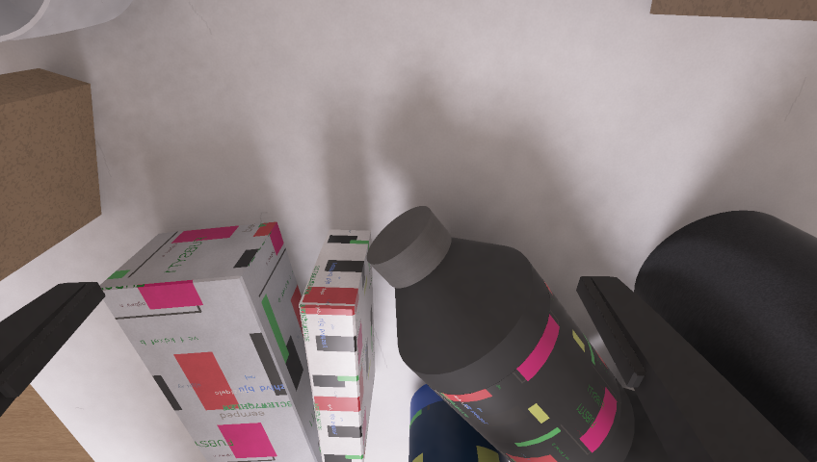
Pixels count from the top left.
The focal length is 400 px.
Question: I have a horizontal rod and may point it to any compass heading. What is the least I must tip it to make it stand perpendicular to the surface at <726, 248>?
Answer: 3°

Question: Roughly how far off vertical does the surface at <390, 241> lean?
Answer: 0°

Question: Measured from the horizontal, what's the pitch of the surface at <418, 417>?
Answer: 89°

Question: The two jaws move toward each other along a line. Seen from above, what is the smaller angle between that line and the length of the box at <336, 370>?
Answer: 89°

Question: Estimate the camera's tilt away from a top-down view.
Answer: 30°

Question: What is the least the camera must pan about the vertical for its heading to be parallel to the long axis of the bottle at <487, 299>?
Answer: 40°

